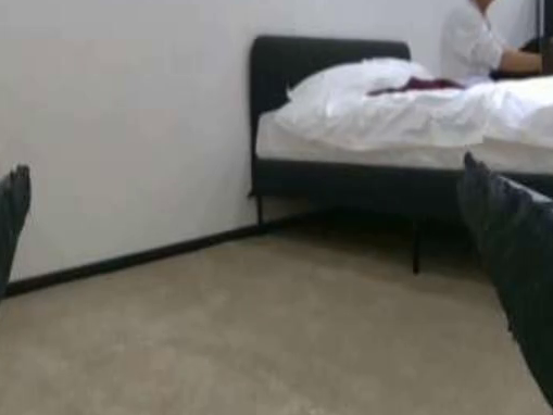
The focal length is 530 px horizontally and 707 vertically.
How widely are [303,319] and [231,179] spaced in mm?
1161

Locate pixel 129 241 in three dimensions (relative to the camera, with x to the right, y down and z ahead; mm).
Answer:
(-696, 119, 2454)

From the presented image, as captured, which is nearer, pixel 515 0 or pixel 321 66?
pixel 321 66

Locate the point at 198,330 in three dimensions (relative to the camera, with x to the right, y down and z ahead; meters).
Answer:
(-0.263, 0.306, 1.762)

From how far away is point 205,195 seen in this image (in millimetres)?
2760

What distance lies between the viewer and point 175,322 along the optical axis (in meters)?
1.847

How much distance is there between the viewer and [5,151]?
6.760 feet

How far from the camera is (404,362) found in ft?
4.993

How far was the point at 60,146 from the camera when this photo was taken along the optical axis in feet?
7.278

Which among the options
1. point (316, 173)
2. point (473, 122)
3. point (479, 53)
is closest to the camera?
point (473, 122)

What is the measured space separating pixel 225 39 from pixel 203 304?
125.1cm

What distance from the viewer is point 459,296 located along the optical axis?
6.557ft

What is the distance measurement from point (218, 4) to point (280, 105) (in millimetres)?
549

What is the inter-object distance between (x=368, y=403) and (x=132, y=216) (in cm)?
148.5

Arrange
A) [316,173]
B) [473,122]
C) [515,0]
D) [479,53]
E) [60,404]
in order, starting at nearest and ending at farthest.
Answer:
[60,404], [473,122], [316,173], [479,53], [515,0]

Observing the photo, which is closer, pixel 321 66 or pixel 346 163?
pixel 346 163

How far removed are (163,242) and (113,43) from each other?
757mm

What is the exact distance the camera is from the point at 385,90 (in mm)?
2726

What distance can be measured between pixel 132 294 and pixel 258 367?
0.825 meters

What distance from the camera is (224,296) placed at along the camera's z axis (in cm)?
207.7

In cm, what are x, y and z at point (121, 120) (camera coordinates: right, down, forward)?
(-73.0, -31.1, 241.4)

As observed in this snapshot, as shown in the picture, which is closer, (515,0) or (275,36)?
(275,36)

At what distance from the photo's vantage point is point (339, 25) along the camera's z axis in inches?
135.66
